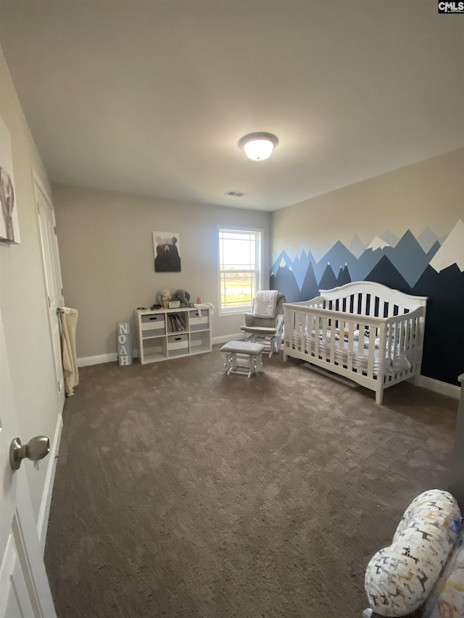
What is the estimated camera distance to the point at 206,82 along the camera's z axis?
1.57 metres

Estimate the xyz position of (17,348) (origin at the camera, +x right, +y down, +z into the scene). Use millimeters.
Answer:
(-983, 180, 1251)

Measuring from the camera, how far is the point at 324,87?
162cm

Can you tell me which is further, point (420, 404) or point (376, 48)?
point (420, 404)

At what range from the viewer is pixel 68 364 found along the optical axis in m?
2.76

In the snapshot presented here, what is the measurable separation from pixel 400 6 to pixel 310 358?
293cm

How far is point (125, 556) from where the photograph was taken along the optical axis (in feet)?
4.13

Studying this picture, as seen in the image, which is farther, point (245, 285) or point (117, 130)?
point (245, 285)

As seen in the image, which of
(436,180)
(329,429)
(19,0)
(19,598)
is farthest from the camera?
(436,180)

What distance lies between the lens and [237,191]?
3674 millimetres

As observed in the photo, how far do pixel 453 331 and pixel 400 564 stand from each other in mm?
2575

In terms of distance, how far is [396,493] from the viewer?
61.9 inches

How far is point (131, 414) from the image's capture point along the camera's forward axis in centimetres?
249

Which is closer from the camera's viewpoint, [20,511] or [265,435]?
[20,511]

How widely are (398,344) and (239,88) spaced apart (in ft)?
8.44

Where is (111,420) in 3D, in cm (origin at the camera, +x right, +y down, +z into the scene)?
(-105, 97, 238)

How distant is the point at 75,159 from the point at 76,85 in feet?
3.87

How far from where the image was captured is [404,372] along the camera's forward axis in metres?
2.85

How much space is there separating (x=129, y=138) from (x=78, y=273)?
2.04 meters

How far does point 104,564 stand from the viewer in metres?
1.22

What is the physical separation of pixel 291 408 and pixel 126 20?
2.75 meters

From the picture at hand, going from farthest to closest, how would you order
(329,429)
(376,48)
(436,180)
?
(436,180) → (329,429) → (376,48)

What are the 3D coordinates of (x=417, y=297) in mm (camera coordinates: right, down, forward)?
(1969, -123, 2887)
